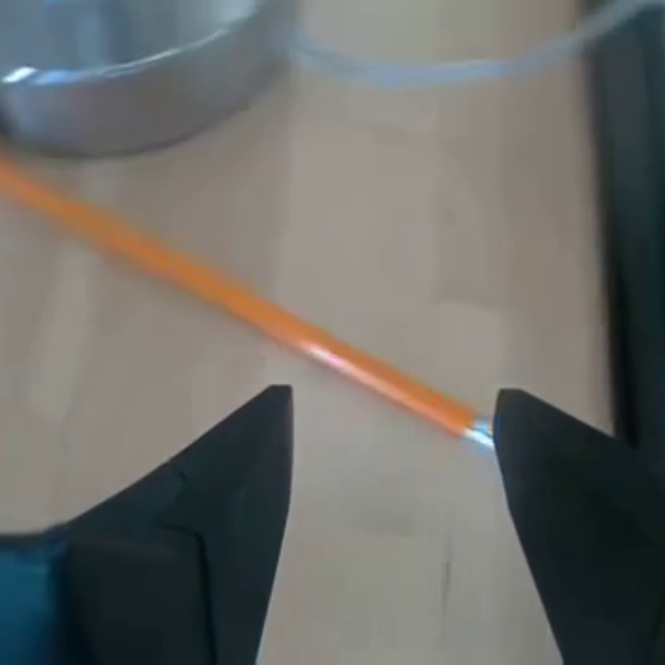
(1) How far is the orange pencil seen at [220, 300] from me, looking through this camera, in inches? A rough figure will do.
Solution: The depth is 7 inches.
